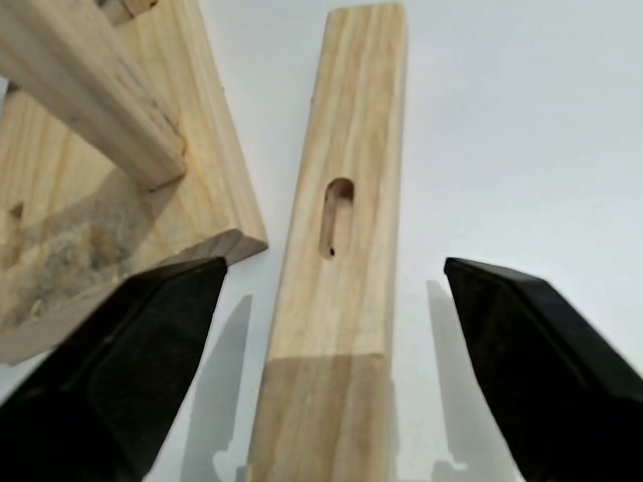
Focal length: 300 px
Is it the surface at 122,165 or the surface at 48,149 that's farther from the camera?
the surface at 48,149
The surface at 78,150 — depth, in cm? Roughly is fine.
15 centimeters
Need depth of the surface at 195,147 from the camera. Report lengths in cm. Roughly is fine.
13 centimeters
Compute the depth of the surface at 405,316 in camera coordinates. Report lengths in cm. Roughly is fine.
11 centimeters
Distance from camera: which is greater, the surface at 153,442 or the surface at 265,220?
the surface at 265,220
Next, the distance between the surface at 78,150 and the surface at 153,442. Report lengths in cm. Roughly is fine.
16 centimeters
